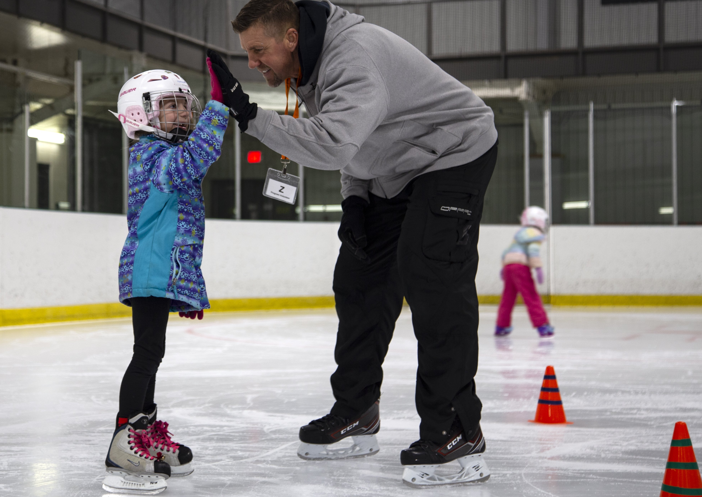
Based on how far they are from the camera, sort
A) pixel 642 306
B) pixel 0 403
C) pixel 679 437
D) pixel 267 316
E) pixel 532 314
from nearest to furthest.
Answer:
pixel 679 437 → pixel 0 403 → pixel 532 314 → pixel 267 316 → pixel 642 306

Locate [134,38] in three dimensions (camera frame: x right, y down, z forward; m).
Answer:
(-2.96, -2.88, 10.38)

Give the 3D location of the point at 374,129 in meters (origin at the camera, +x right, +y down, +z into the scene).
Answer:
(0.07, -0.33, 2.11)

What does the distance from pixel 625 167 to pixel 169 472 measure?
37.0 ft

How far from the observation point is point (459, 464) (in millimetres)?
2212

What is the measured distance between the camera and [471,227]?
88.0 inches

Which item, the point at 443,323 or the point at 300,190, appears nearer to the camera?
the point at 443,323

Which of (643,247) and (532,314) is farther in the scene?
(643,247)

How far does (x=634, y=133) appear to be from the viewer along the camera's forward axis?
12171mm

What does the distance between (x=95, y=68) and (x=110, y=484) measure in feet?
25.2

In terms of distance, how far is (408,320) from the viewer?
29.3 feet

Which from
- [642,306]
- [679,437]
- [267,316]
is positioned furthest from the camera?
[642,306]

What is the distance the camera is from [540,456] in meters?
2.44

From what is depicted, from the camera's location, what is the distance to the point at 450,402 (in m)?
2.16

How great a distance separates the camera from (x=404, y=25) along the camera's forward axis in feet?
40.5

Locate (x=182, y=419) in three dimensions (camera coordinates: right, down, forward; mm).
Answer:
(-669, 678, 3031)

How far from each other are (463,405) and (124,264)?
3.43 feet

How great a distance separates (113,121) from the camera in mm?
8895

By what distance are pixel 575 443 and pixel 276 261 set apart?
831 cm

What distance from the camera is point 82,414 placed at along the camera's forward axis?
3.13 metres

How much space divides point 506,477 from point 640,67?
1076 cm

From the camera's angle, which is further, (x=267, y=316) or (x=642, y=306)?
(x=642, y=306)

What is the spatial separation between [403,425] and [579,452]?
0.69m
